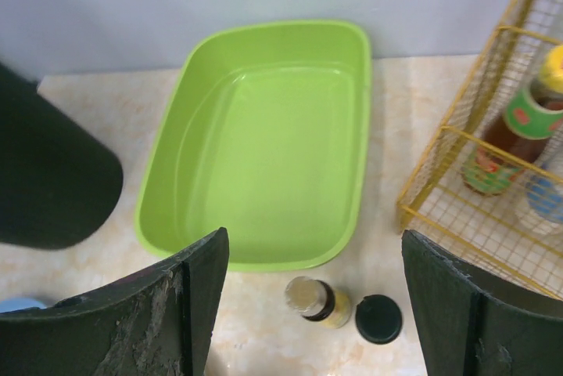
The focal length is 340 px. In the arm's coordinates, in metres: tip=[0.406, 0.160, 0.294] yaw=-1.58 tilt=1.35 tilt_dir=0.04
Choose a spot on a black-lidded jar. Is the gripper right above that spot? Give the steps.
Black-lidded jar: pixel (317, 301)
Spot straight below the gripper: (356, 301)
Offset right in the image: about -0.025 m
Offset up in the image: about -0.007 m
Image right, in the arm's axes = (cos(yaw), sin(yaw)) = (cos(-1.58), sin(-1.58)) = (-0.009, -1.000)
Image up, in the arm's axes = (-sin(yaw), cos(yaw)) = (1.000, -0.009)
Move = offset right * image right + offset up * image up = -0.025 * (-0.009, -1.000) + (-0.007) * (1.000, -0.009) = (-0.007, 0.025) m
Goal = tip + move = (0.406, 0.160) + (-0.007, 0.025) = (0.399, 0.185) m
Length of the move = sqrt((-0.007)^2 + 0.025^2) = 0.026 m
Lined up (within 0.02 m)? 0.026 >= 0.02, so no
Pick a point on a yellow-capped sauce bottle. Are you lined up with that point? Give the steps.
Yellow-capped sauce bottle: pixel (520, 131)
Spot straight below the gripper: (356, 301)
Offset right in the image: about 0.142 m
Offset up in the image: about 0.112 m
Image right, in the arm's axes = (cos(yaw), sin(yaw)) = (cos(-1.58), sin(-1.58)) = (-0.009, -1.000)
Image up, in the arm's axes = (-sin(yaw), cos(yaw)) = (1.000, -0.009)
Move = offset right * image right + offset up * image up = 0.142 * (-0.009, -1.000) + 0.112 * (1.000, -0.009) = (0.111, -0.143) m
Goal = tip + move = (0.406, 0.160) + (0.111, -0.143) = (0.517, 0.017) m
Length of the move = sqrt(0.111^2 + (-0.143)^2) = 0.181 m
Lined up (within 0.02 m)? 0.181 >= 0.02, so no
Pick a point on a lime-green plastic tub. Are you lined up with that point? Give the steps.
Lime-green plastic tub: pixel (256, 170)
Spot straight below the gripper: (356, 301)
Offset right in the image: about -0.148 m
Offset up in the image: about 0.203 m
Image right, in the arm's axes = (cos(yaw), sin(yaw)) = (cos(-1.58), sin(-1.58)) = (-0.009, -1.000)
Image up, in the arm's axes = (-sin(yaw), cos(yaw)) = (1.000, -0.009)
Move = offset right * image right + offset up * image up = -0.148 * (-0.009, -1.000) + 0.203 * (1.000, -0.009) = (0.204, 0.146) m
Goal = tip + move = (0.406, 0.160) + (0.204, 0.146) = (0.610, 0.306) m
Length of the move = sqrt(0.204^2 + 0.146^2) = 0.251 m
Lined up (within 0.02 m)? 0.251 >= 0.02, so no
